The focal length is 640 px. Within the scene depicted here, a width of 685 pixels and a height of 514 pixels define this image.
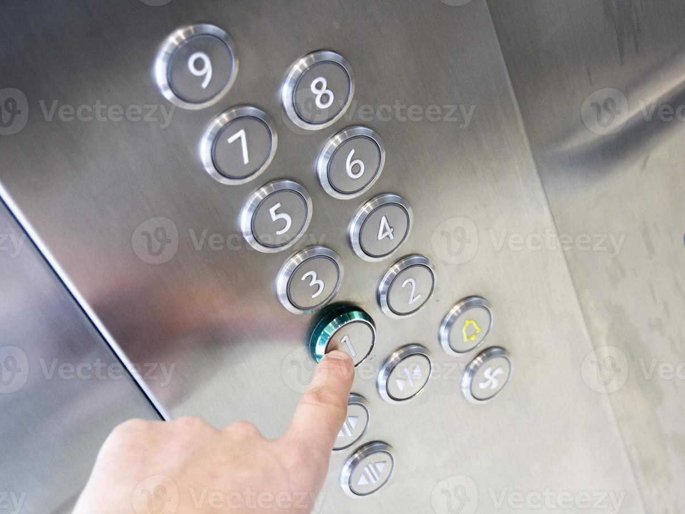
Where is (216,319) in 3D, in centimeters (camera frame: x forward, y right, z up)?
(38, -7, -4)

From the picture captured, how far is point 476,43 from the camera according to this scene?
397mm

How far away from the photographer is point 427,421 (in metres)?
0.50

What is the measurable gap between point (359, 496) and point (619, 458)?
0.90ft

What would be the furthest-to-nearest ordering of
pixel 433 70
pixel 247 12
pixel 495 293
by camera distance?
pixel 495 293, pixel 433 70, pixel 247 12

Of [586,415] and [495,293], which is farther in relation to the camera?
[586,415]

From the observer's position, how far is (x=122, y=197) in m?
0.32

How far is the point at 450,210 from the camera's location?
43 cm

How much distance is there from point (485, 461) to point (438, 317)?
0.16 m

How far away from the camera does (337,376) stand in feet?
1.27

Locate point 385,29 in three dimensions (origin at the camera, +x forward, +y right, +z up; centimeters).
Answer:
(36, 2, 13)

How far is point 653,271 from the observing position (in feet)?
1.92

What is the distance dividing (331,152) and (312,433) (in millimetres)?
160

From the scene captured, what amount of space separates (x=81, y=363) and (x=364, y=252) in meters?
0.18

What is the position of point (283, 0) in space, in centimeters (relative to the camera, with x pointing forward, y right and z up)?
(33, -3, 13)

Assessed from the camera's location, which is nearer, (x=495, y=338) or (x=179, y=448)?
(x=179, y=448)

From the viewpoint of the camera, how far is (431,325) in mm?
466

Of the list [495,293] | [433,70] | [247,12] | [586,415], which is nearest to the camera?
[247,12]

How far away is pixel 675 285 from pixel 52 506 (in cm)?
56

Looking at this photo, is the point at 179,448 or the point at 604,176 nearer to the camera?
the point at 179,448

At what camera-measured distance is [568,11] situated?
44 cm

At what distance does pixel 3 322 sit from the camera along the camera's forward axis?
1.11 ft

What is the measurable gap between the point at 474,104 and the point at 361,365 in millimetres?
192
